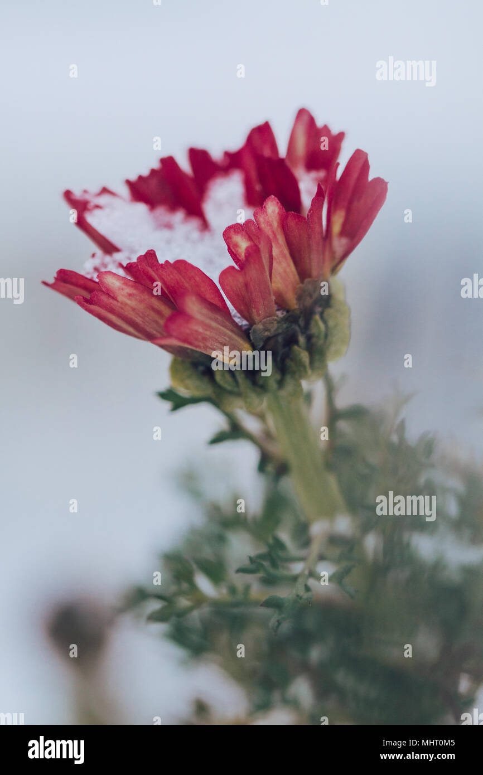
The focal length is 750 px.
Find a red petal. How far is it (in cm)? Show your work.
Position in the image: (280, 252)
Opposite edges: (268, 197), (290, 308)
Span in pixels = √((290 - 268)² + (308 - 197)²) = 113 px
Real span ≈ 1.1 cm
Distance = focal length · real span / span in pixels = 750 · 1.1 / 113 = 7.3 cm
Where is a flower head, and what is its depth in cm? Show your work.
Position in the image: (198, 224)
Opposite edges: (63, 294), (380, 178)
Span in pixels = √((380 - 63)² + (294 - 178)²) = 338 px
Real span ≈ 3.5 cm
Distance = focal length · real span / span in pixels = 750 · 3.5 / 338 = 7.8 cm
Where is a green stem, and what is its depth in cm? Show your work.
Position in the image: (304, 457)
Opposite edges: (280, 392), (326, 516)
Span in pixels = √((326 - 280)² + (516 - 392)²) = 132 px
Real span ≈ 1.5 cm
Distance = focal length · real span / span in pixels = 750 · 1.5 / 132 = 8.5 cm
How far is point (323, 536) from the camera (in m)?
0.09
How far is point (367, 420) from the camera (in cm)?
9.4
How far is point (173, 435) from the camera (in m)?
0.10
